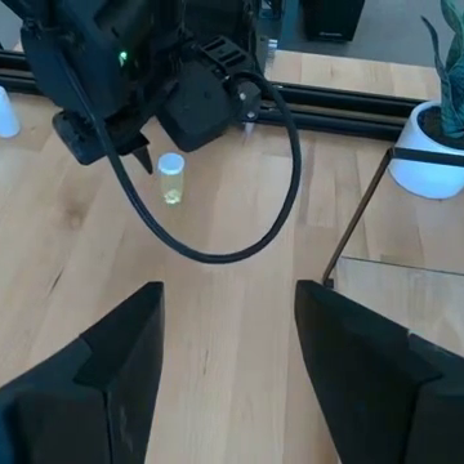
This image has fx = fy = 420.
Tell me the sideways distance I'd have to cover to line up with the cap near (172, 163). 0.039 m to the left, more or less.
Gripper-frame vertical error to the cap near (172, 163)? Move the gripper 0.035 m down.
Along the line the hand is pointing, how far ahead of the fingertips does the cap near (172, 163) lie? Something like 0.351 m.
